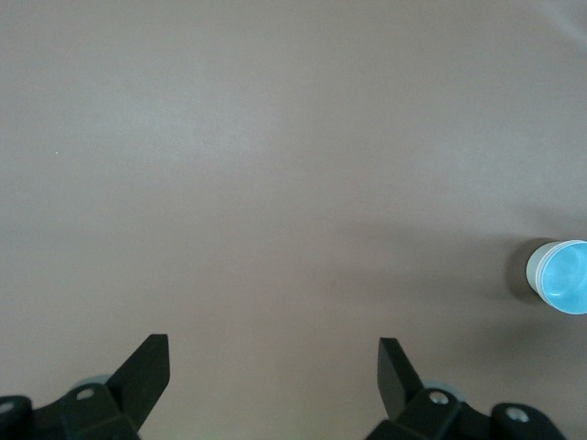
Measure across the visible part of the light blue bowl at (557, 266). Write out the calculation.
True span ≈ 11.0 cm
Opposite edges: (556, 242), (556, 308)
Span in pixels = 308 - 242 = 66 px
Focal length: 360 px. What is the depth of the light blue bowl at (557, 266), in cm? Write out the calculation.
Distance from the camera = focal length * true span / span in pixels = 360 * 11.0 / 66 = 60.0 cm
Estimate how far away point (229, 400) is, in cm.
65.3
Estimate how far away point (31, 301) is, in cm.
63.6
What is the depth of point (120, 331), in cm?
64.1
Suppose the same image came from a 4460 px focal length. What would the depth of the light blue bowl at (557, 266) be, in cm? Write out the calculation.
Distance from the camera = focal length * true span / span in pixels = 4460 * 11.0 / 66 = 743.3 cm
